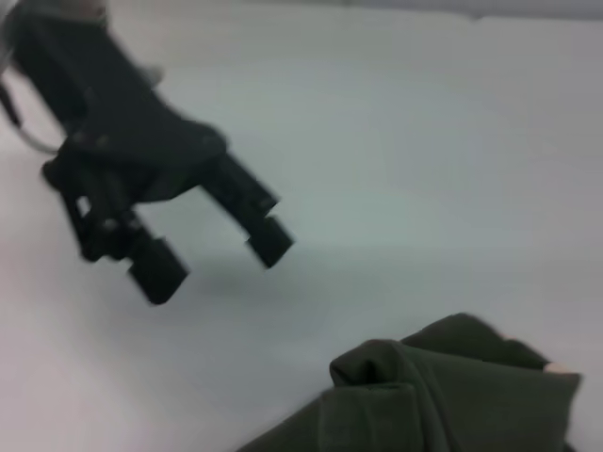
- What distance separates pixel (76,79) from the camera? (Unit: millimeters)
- about 290 mm
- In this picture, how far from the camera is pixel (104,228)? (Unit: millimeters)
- about 271 mm
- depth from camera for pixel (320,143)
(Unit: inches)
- about 19.8 in
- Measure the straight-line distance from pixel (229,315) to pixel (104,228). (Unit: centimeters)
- about 10.6 cm
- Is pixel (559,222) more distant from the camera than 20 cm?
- yes
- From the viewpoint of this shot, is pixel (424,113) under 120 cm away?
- yes
